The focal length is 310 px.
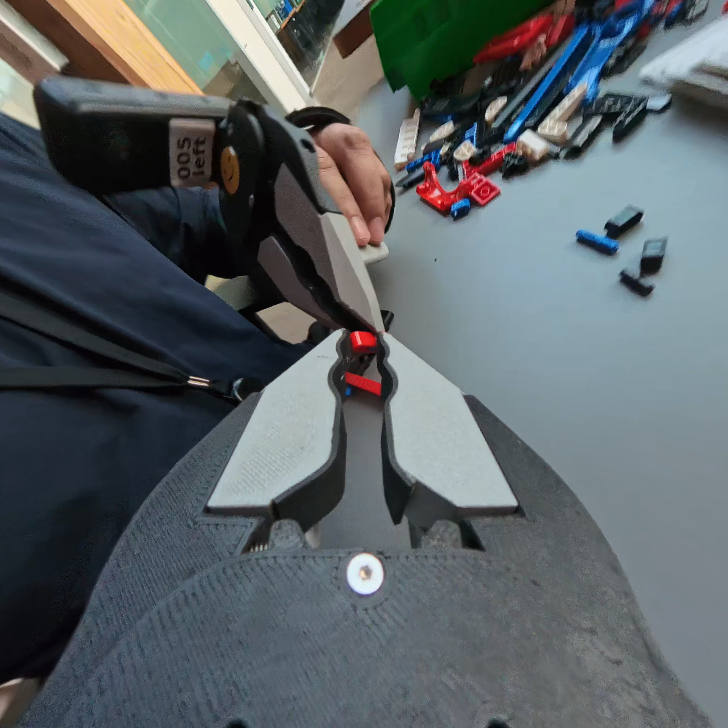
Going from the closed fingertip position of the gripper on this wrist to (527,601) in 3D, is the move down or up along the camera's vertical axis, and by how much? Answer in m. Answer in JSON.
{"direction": "down", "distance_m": 0.050}

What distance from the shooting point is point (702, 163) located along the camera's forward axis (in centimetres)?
15.9

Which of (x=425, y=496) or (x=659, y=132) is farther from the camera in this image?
(x=659, y=132)

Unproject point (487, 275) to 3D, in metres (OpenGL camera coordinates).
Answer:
(0.083, 0.059, -0.206)

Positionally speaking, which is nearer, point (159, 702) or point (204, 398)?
point (159, 702)

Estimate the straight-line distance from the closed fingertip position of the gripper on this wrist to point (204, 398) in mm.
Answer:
177

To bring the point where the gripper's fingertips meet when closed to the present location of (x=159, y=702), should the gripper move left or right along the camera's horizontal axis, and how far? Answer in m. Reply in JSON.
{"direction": "left", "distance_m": 0.025}

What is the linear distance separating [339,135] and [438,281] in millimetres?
113

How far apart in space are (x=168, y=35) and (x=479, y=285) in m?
4.668

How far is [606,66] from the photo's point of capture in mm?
221

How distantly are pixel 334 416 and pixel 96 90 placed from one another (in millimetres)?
187

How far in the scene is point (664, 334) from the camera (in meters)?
0.135

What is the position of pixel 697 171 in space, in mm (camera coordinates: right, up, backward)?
(173, 100, -159)

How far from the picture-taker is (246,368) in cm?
29.9

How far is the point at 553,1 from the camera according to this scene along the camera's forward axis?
0.301m

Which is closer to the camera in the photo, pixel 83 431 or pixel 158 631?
pixel 158 631

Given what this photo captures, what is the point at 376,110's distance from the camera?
0.462 meters

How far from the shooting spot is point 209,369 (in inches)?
10.89

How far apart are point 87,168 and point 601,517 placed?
0.273 meters

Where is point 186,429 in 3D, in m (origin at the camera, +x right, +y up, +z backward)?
(-0.138, -0.051, -0.238)

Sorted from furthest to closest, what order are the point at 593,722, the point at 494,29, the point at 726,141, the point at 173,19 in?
the point at 173,19 > the point at 494,29 > the point at 726,141 > the point at 593,722

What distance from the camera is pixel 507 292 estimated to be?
191 millimetres

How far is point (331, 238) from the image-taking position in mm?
150

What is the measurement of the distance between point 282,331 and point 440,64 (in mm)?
1287

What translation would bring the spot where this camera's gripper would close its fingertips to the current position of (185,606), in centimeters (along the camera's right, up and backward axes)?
(-2.6, -5.1, 10.7)

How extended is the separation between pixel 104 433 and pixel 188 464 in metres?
0.189

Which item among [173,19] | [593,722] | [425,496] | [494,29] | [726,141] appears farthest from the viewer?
[173,19]
